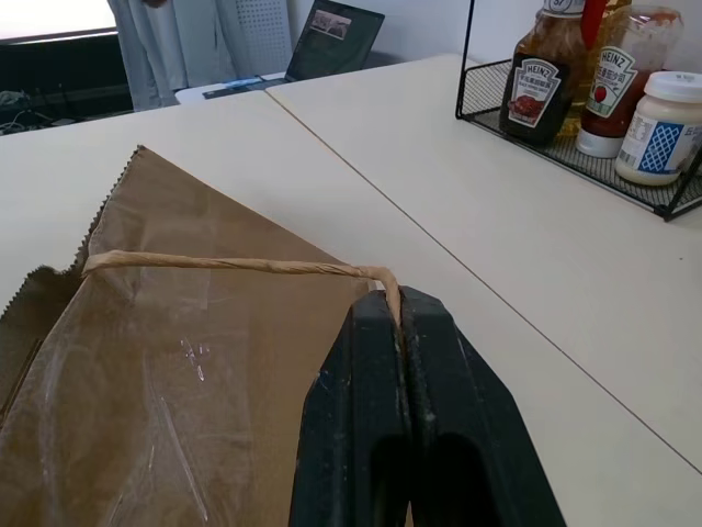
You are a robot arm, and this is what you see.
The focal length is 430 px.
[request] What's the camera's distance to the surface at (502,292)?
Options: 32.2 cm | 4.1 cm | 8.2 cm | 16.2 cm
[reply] 32.2 cm
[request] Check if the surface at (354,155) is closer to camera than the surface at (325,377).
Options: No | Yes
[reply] No
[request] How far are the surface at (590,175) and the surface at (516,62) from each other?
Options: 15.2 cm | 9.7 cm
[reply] 15.2 cm
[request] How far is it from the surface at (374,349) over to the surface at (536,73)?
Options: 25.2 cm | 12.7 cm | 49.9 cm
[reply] 49.9 cm
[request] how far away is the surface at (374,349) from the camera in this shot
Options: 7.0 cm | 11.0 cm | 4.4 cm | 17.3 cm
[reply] 7.0 cm
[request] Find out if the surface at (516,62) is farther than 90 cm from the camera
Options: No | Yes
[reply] No
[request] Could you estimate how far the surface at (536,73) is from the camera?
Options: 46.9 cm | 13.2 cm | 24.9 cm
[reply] 46.9 cm
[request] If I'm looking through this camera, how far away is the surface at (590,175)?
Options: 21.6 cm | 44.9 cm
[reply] 44.9 cm
